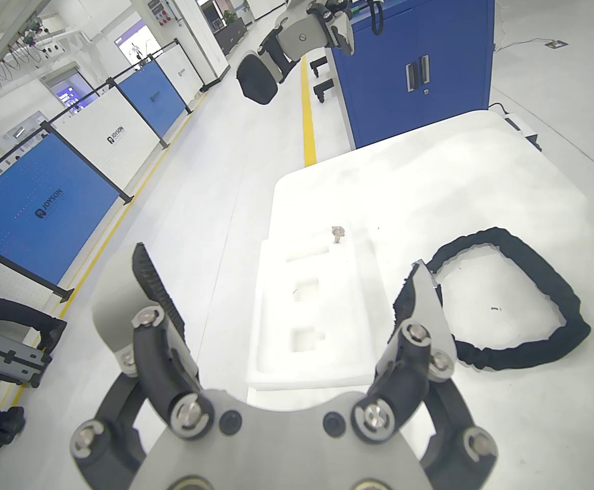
Measured point to point, the blue cabinet seen at (420, 55) and the lock seen at (527, 305) are 1.1m apart.
Along the camera's viewing axis, the lock seen at (527, 305) is 0.3m out.
The surface at (327, 99) appears at a camera distance of 2.5m.
